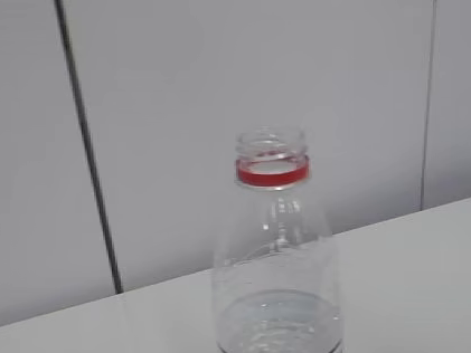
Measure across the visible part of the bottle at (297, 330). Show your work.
Real size ≈ 5.6 cm
Endpoints: (216, 336), (342, 327)
Size in pixels = √((342 - 216)² + (336 - 327)²) = 126 px
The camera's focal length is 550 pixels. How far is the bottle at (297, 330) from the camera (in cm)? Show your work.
Distance from the camera = focal length · real size / size in pixels = 550 · 5.6 / 126 = 24.4 cm
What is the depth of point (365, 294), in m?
0.48
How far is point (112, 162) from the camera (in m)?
0.49
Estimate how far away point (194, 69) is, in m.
0.49
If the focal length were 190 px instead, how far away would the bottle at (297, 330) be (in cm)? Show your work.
Distance from the camera = focal length · real size / size in pixels = 190 · 5.6 / 126 = 8.4 cm
